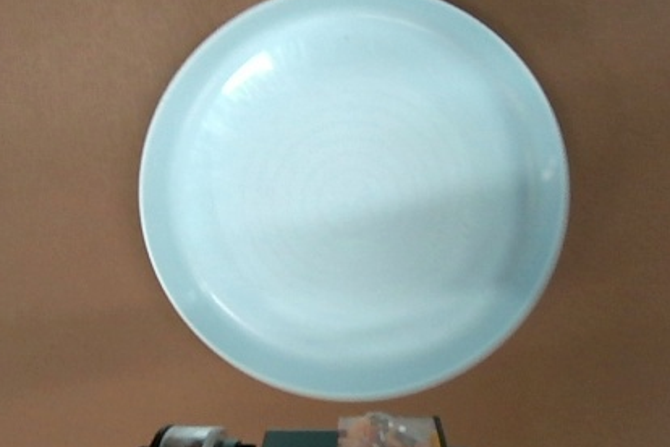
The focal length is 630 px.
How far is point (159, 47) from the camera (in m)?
0.27
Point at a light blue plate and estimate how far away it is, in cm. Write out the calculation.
Pixel: (353, 178)
Opposite edges: (139, 191), (567, 191)
Apparent size = 567 - 139 = 428 px
True size ≈ 18.4 cm
Distance = focal length * true size / apparent size = 630 * 18.4 / 428 = 27.1 cm
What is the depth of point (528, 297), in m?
0.29
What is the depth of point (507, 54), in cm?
25.2
